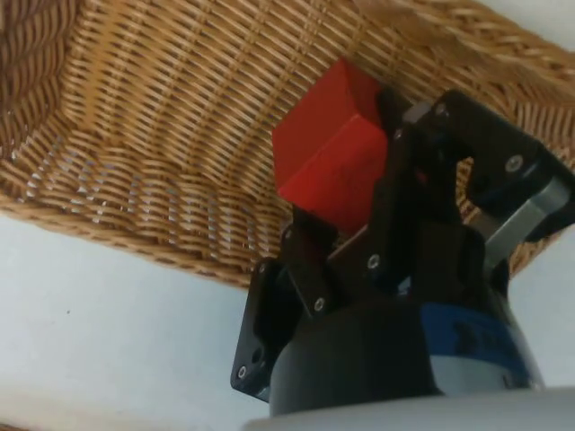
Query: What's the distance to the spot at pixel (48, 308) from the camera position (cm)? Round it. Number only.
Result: 41
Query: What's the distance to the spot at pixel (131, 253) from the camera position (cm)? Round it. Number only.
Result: 29
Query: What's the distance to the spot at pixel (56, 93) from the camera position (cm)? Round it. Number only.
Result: 28
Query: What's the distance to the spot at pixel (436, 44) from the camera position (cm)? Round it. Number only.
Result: 26
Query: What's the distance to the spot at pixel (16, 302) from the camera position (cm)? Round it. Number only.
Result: 41
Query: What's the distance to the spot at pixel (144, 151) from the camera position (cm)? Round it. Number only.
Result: 31
